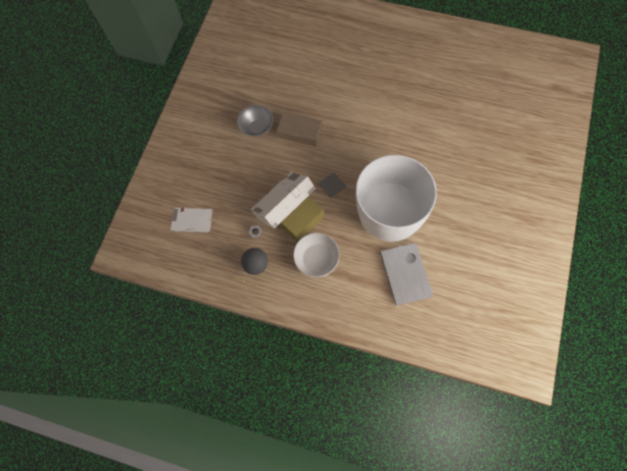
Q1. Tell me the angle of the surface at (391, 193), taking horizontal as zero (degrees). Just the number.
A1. 0

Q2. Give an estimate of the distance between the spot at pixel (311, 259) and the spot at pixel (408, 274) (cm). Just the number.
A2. 20

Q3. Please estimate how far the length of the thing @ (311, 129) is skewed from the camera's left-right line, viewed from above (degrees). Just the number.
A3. 16

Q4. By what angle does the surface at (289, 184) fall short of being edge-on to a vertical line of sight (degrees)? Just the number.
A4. 48

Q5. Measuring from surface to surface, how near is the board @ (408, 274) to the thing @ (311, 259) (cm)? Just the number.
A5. 9

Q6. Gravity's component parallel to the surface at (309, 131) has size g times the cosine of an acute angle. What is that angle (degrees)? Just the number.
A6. 90

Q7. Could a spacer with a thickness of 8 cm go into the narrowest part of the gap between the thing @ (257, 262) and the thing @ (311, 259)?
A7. no

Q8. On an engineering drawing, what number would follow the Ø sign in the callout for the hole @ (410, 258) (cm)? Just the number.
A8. 2

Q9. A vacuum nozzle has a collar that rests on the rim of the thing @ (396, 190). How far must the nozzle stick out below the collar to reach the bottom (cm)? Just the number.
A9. 10

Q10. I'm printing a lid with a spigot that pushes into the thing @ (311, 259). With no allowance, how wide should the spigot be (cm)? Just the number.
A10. 9

